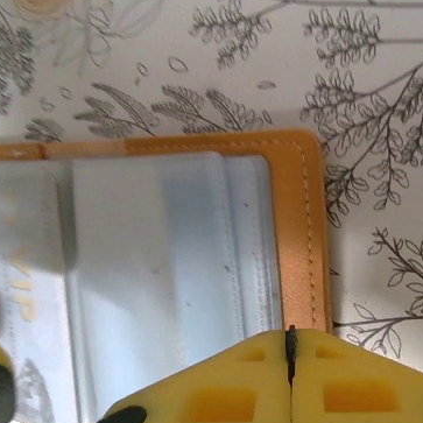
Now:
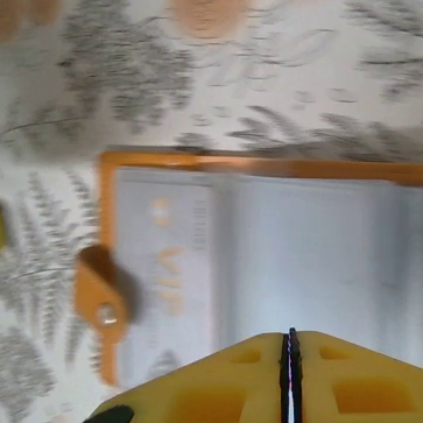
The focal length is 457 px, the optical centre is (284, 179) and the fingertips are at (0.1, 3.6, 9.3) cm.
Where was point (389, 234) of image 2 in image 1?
[221, 211]
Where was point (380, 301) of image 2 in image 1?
[221, 285]
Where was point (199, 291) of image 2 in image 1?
[51, 292]
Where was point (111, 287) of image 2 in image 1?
out of view
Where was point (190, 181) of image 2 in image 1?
[33, 171]
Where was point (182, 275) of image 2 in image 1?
[33, 276]
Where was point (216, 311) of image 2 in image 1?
[68, 313]
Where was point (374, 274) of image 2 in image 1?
[213, 256]
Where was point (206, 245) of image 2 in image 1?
[52, 240]
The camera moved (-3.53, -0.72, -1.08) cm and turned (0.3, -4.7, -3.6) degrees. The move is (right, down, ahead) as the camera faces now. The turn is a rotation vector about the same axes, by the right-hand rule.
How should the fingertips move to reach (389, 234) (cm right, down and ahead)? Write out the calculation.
Match in image 1: (221, 211)
Lens distortion: small
With the camera's turn undone = (221, 211) rotated by (-0.3, 4.7, 3.6) degrees = (257, 210)
Parallax in x = 257 - 389 = -132 px
Pixels from centre = 257 - 284 = -27 px
Depth = (focal length * move right - pixels from centre * move ahead) / parallax = (457 * (-3.53) - (-27) * (-1.08)) / (-132) = (-1613.21 - 29.16) / (-132) = -1642.37 / (-132) = 12.4 cm
Right of the camera = (x - centre x) * depth / focal length = (389 - 284) * 12.4 / 457 = 2.8 cm
Down from the camera = (y - centre y) * depth / focal length = (234 - 179) * 12.4 / 457 = 1.5 cm
Offset = (right, down, depth) - fingertips = (2.8, 1.5, 12.4) - (0.1, 3.6, 9.3) = (2.7, -2.1, 3.1) cm
Is that point where the fingertips would close? no
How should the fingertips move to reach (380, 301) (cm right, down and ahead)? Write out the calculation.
Match in image 1: (221, 285)
Lens distortion: small
With the camera's turn undone = (221, 285) rotated by (-0.3, 4.7, 3.6) degrees = (252, 284)
Parallax in x = 252 - 380 = -128 px
Pixels from centre = 252 - 284 = -32 px
Depth = (focal length * move right - pixels from centre * move ahead) / parallax = (457 * (-3.53) - (-32) * (-1.08)) / (-128) = (-1613.21 - 34.56) / (-128) = -1647.77 / (-128) = 12.9 cm
Right of the camera = (x - centre x) * depth / focal length = (380 - 284) * 12.9 / 457 = 2.7 cm
Down from the camera = (y - centre y) * depth / focal length = (301 - 179) * 12.9 / 457 = 3.4 cm
Offset = (right, down, depth) - fingertips = (2.7, 3.4, 12.9) - (0.1, 3.6, 9.3) = (2.6, -0.2, 3.6) cm
Is that point where the fingertips would close? no
